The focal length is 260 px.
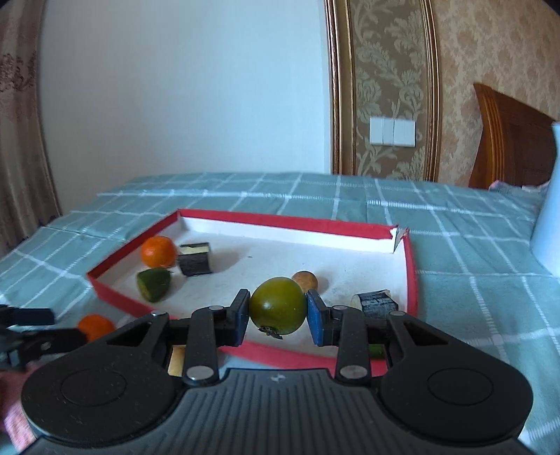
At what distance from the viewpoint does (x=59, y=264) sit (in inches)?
12.11

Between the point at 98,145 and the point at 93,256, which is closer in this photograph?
the point at 93,256

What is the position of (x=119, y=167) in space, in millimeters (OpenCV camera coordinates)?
(-632, -262, 884)

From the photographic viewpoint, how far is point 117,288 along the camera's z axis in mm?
256

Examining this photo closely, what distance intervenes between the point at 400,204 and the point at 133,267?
0.44 m

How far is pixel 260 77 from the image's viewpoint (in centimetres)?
76.3

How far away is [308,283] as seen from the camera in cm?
23.3

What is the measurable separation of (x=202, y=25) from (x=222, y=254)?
843 millimetres

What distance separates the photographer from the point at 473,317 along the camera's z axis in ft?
0.63

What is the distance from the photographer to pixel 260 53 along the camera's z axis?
0.72m

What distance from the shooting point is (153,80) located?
746 millimetres

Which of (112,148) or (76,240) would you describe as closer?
(76,240)

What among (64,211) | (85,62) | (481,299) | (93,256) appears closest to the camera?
(481,299)

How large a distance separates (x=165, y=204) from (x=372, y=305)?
45.1 cm

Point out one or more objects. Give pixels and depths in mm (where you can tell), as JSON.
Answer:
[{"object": "red tray", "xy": [410, 269], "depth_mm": 220}, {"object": "small brown fruit", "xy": [305, 280]}]

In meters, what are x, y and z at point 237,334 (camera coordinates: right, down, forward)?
(-0.015, 0.038, 0.092)

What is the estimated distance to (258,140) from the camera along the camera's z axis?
2.825 feet

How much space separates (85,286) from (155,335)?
28.3cm
